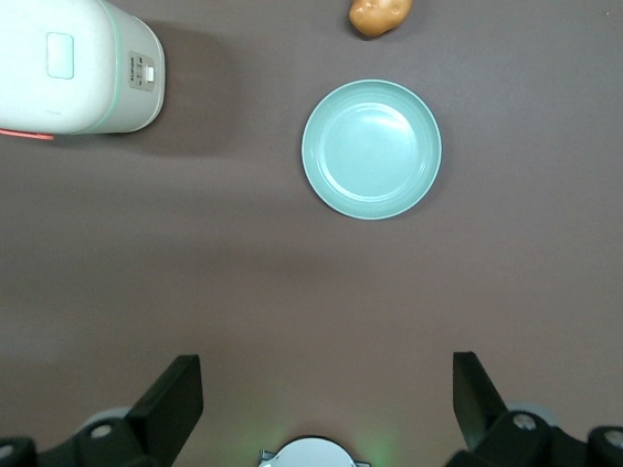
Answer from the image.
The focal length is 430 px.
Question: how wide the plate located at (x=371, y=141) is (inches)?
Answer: About 7.8 in, judging by the image.

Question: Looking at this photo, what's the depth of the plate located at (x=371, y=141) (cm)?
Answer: 61.9 cm, roughly.

